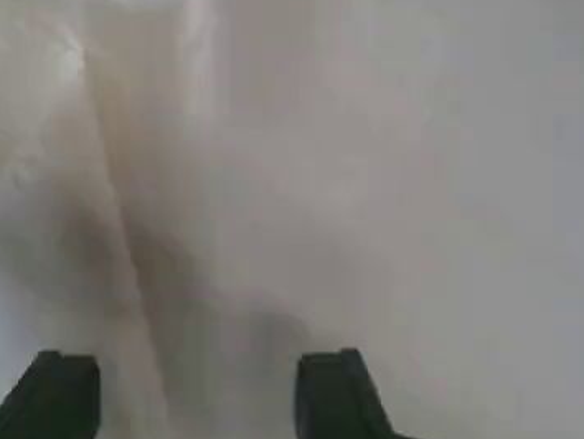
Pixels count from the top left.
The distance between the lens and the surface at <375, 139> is twenty centimetres.
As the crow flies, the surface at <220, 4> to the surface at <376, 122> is six centimetres.
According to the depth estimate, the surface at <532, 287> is twenty-two centimetres from the camera.
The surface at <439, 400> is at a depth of twenty-two centimetres.
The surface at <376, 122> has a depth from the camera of twenty centimetres.
